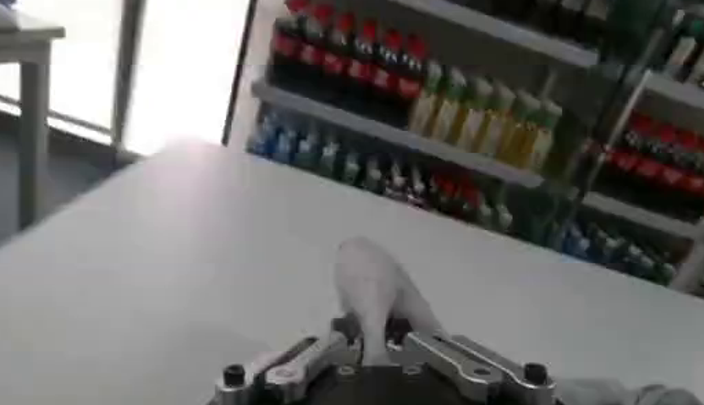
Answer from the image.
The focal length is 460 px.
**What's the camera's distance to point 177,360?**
26.8 centimetres

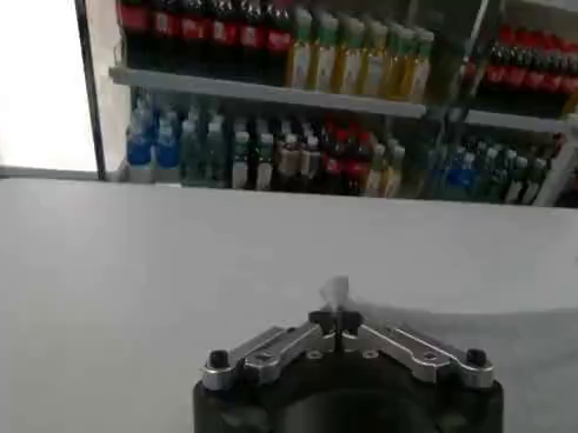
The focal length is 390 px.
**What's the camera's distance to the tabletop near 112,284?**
27.9 centimetres

